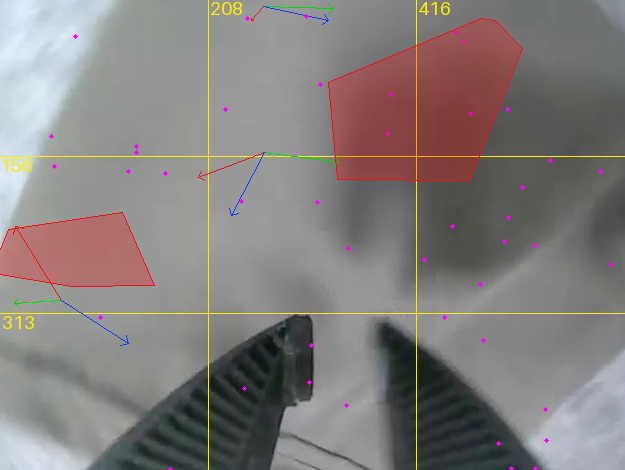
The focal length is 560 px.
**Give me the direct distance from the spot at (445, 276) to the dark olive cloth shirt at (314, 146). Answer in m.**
0.055

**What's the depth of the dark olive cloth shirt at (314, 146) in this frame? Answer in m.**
0.158

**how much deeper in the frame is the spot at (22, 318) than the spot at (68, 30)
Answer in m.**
0.026

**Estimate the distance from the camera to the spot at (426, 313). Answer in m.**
0.170

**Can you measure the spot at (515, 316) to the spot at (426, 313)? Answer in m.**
0.027

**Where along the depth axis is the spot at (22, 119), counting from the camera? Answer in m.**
0.166

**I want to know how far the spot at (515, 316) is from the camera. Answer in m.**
0.167

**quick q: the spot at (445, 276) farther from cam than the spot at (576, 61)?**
yes

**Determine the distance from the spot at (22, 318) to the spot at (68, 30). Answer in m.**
0.089

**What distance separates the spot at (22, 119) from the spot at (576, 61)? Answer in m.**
0.154

